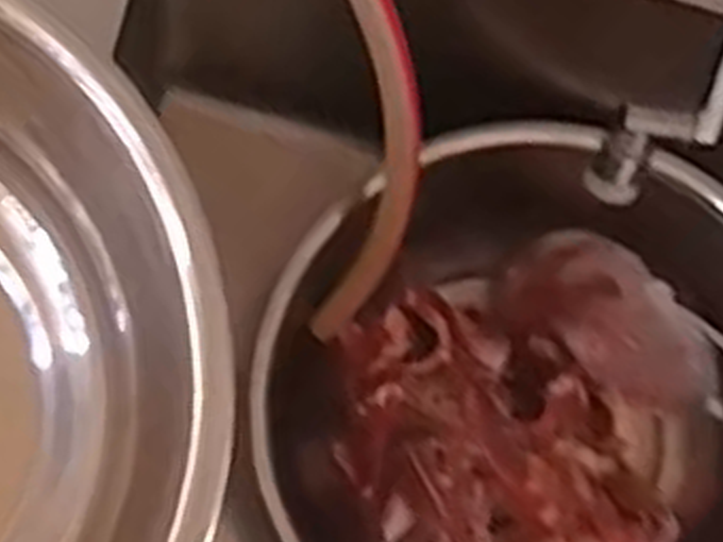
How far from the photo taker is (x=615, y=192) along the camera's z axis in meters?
0.603

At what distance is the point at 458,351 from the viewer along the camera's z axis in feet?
2.543

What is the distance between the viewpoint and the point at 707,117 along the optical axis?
1.904 ft

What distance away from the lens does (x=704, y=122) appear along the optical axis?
0.582 metres

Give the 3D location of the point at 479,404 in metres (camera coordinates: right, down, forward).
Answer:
(0.070, 0.084, 0.774)

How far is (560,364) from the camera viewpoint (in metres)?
0.780

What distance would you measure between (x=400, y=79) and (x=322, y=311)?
0.177m

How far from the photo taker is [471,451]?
2.512 feet

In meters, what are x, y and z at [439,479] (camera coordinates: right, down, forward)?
(0.046, 0.130, 0.773)

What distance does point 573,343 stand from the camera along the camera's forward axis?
0.764 metres

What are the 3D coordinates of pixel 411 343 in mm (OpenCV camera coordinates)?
(28, 46, 773)

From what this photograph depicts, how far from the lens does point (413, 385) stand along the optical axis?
0.767m

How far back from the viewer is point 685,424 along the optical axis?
2.818 feet
